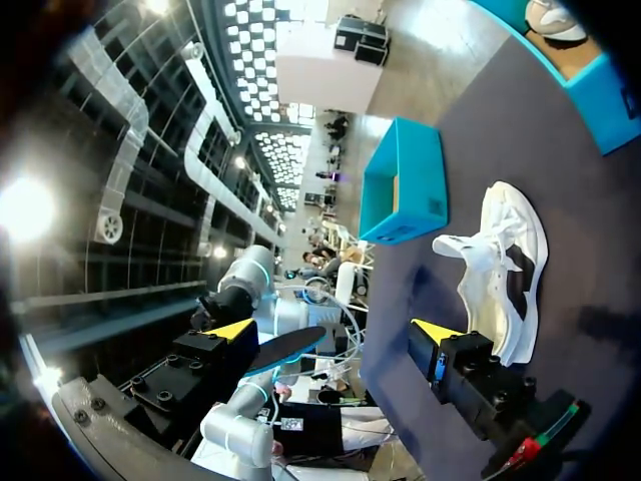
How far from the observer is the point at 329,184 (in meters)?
7.121

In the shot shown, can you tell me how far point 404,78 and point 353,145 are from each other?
3.352 metres

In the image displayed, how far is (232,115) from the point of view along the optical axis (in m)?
5.594

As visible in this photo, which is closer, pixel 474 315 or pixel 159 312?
pixel 474 315

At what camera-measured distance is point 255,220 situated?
24.811 ft

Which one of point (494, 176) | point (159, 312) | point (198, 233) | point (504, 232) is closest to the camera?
point (504, 232)

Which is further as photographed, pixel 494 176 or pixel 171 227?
pixel 171 227

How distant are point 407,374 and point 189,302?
6.670 metres

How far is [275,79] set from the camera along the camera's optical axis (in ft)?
14.336

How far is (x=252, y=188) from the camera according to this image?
742.1 cm

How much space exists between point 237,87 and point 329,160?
13.544 feet

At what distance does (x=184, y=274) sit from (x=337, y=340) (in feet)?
17.308

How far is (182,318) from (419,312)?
21.546 ft

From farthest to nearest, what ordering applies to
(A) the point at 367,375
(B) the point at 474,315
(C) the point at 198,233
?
1. (C) the point at 198,233
2. (A) the point at 367,375
3. (B) the point at 474,315

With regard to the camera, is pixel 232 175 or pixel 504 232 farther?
pixel 232 175

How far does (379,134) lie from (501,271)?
429.0cm

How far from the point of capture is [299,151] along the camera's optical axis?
7048 millimetres

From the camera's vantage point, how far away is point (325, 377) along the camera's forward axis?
11.736 ft

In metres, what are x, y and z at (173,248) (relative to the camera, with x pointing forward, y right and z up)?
(4.575, -4.428, -0.048)

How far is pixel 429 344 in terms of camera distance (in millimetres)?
86

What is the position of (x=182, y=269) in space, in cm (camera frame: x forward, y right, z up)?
(506.9, -451.7, -67.8)

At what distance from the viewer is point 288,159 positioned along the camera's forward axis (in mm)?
7220

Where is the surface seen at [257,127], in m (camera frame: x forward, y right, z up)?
(6.671, -2.892, 4.464)
